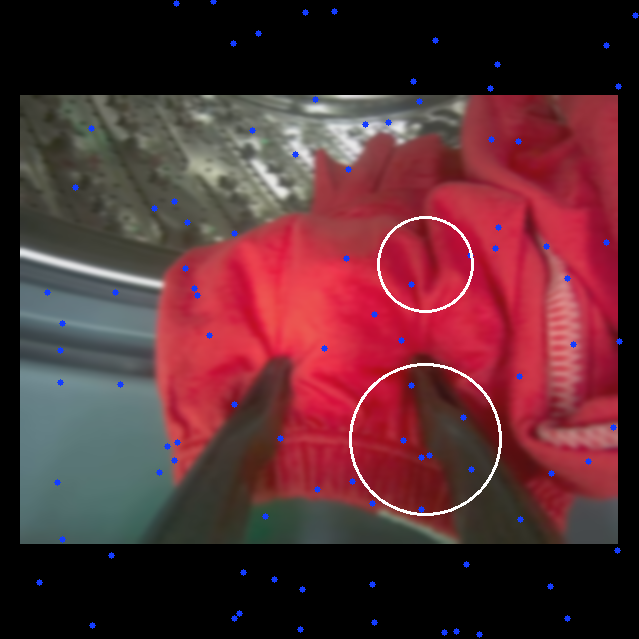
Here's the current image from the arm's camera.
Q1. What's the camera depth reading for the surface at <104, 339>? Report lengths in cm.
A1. about 10.0 centimetres

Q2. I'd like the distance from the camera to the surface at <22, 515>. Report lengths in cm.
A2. about 7.6 centimetres

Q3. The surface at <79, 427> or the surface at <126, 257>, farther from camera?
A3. the surface at <126, 257>

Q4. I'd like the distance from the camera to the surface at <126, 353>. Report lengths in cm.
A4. about 10.0 centimetres

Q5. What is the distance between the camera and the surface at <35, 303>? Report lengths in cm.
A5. about 9.5 centimetres

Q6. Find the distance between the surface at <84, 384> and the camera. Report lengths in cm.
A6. about 9.3 centimetres

